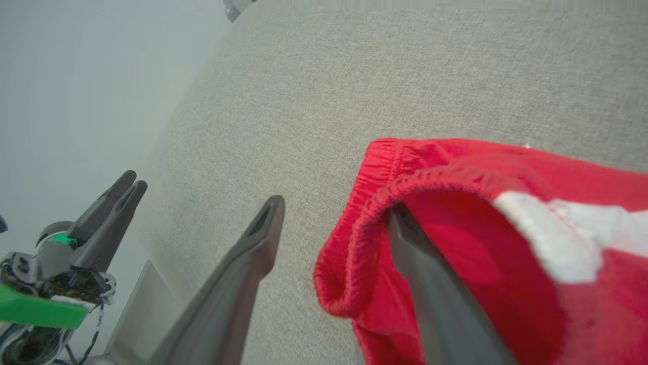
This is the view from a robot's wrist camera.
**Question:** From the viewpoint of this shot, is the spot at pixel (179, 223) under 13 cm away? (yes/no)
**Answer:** No

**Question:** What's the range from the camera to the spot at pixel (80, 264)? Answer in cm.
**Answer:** 19.1

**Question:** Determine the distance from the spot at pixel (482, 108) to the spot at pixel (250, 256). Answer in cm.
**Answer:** 18.2

